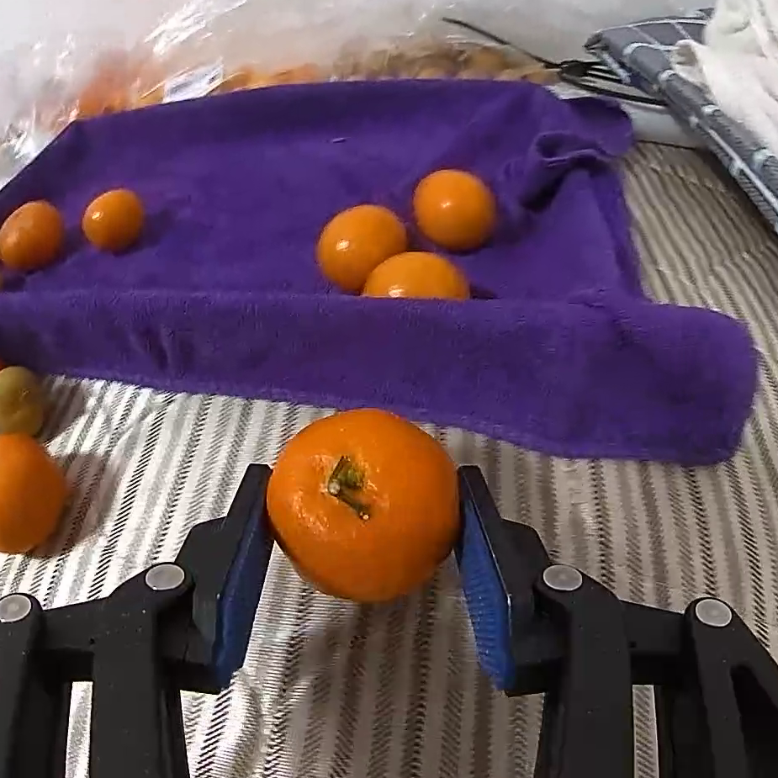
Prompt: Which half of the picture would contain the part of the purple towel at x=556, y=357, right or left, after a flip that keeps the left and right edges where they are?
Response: right

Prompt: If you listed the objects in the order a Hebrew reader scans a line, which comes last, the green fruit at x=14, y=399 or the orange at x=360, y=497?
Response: the green fruit

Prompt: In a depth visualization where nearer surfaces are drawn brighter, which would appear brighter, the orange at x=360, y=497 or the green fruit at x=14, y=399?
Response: the orange

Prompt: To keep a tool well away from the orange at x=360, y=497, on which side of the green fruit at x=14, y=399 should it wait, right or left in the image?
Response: left

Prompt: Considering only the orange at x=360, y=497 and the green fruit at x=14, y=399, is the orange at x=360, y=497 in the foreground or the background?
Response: the foreground

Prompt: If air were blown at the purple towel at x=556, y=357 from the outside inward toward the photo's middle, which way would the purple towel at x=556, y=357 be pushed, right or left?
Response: left

